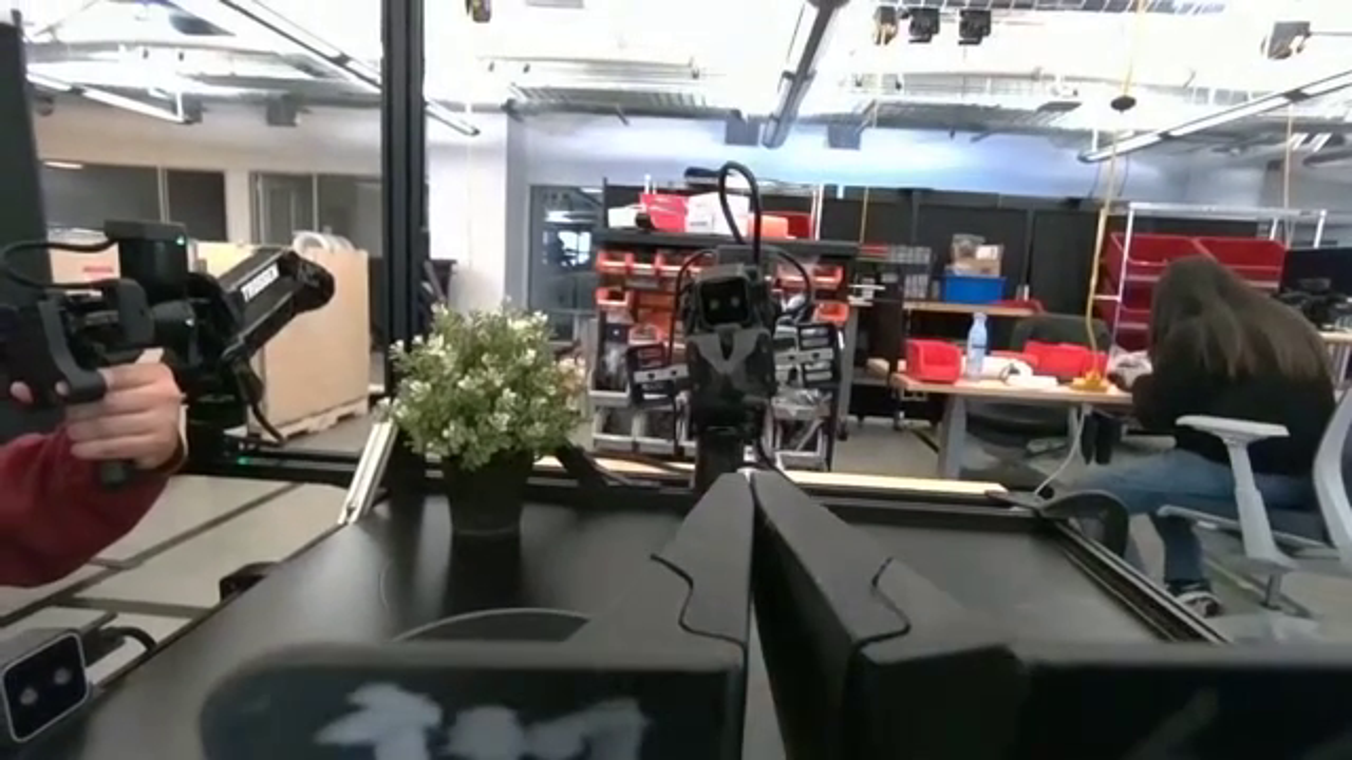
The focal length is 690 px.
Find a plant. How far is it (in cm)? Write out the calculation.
Pixel: (486, 400)
Edge pixels: (480, 466), (490, 312)
Size in pixels = √((490 − 480)² + (466 − 312)²) = 154 px
Physical size ≈ 13.6 cm
Distance from the camera = focal length × physical size / size in pixels = 690 × 13.6 / 154 = 60.9 cm
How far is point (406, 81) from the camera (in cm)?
68.1
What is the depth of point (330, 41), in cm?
413.9
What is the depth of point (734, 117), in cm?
472.5
